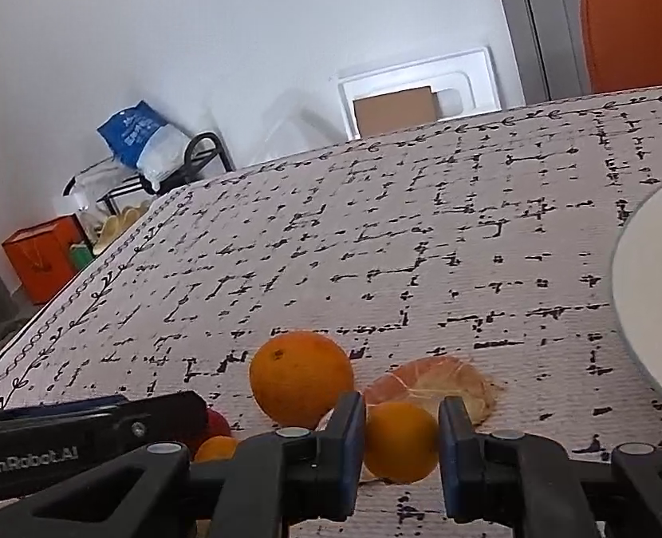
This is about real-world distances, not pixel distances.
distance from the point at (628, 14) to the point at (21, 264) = 2542 mm.
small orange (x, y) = (401, 444)
